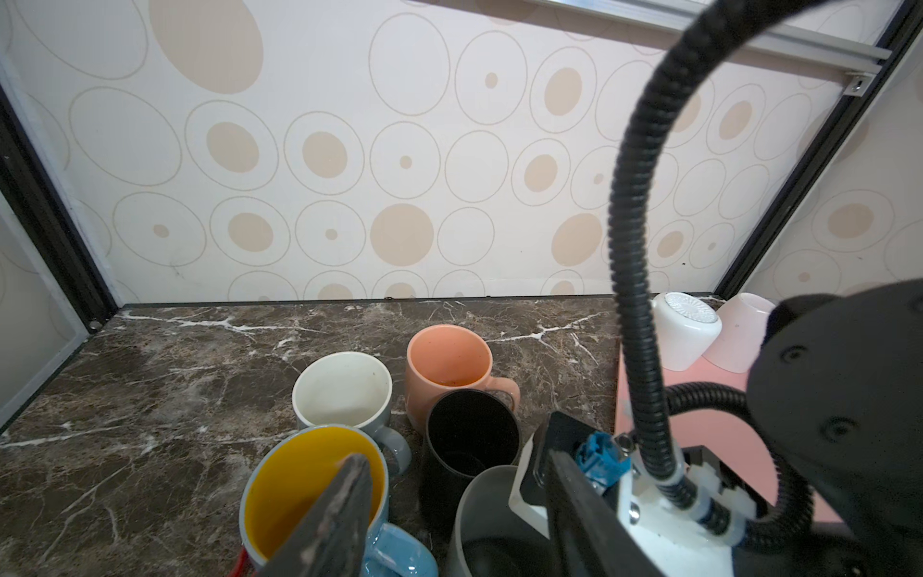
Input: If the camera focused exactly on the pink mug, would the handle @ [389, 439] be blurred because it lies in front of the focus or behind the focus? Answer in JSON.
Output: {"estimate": "in front of the focus"}
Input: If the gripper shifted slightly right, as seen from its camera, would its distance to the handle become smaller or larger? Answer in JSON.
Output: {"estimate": "larger"}
